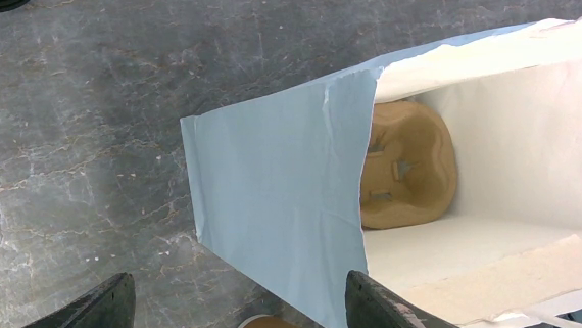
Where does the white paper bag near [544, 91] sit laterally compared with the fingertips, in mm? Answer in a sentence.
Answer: To line the gripper up with the white paper bag near [544, 91], it needs to move 207 mm to the right.
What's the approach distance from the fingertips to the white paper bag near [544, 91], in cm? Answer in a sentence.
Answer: The forward distance from the fingertips along the gripper's axis to the white paper bag near [544, 91] is 17.7 cm.
